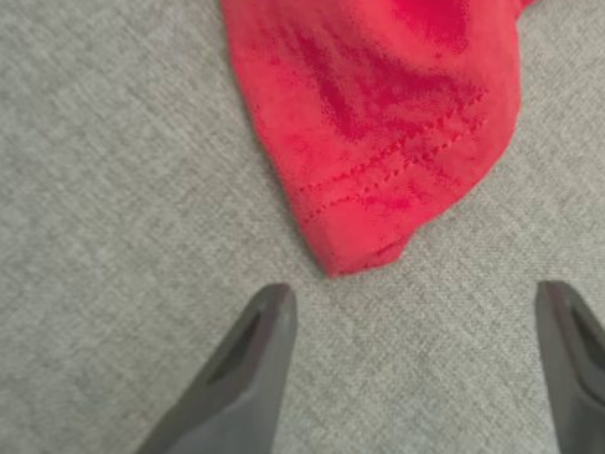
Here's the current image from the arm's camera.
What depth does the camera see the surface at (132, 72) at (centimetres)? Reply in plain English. I'd estimate 12.7 cm.
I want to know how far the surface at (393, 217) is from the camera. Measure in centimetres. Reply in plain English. Approximately 12.4 cm.
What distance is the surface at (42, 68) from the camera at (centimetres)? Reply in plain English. About 12.2 cm from the camera.
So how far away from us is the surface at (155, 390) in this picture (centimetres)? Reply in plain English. Depth: 11.6 cm.
